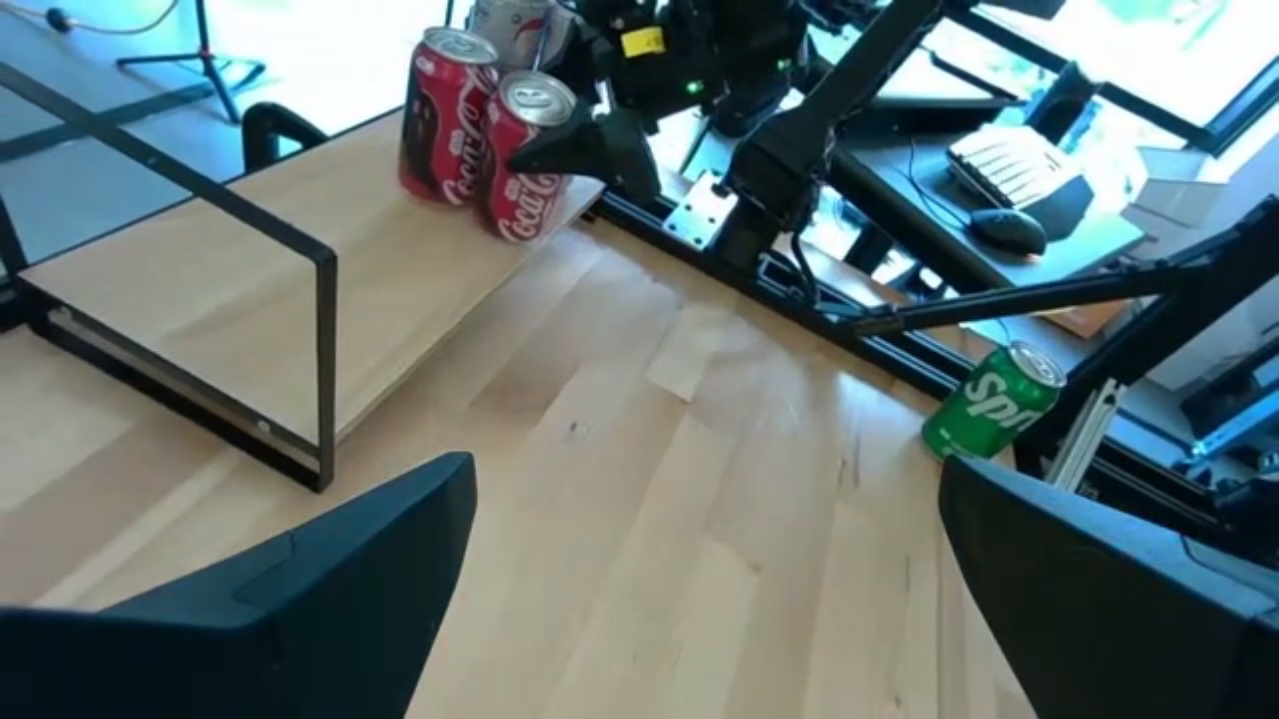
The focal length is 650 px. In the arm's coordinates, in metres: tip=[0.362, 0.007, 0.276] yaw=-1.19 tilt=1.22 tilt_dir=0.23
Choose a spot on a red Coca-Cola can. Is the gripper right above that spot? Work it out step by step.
Red Coca-Cola can: pixel (454, 56)
Spot straight below the gripper: below the picture
Gap right in the picture ≈ -0.116 m
Gap up in the picture ≈ 0.413 m
Picture right, in the arm's axes = (cos(yaw), sin(yaw)) = (cos(-1.19), sin(-1.19)) = (0.372, -0.928)
Picture up, in the arm's axes = (-sin(yaw), cos(yaw)) = (0.928, 0.372)
Move = gap right × picture right + gap up × picture up = -0.116 × (0.372, -0.928) + 0.413 × (0.928, 0.372) = (0.340, 0.261) m
New position = tip + move = (0.362, 0.007) + (0.340, 0.261) = (0.702, 0.268) m
Distance to move = √(0.340² + 0.261²) = 0.429 m
Lined up (within 0.02 m)? 0.429 ≥ 0.02, so no
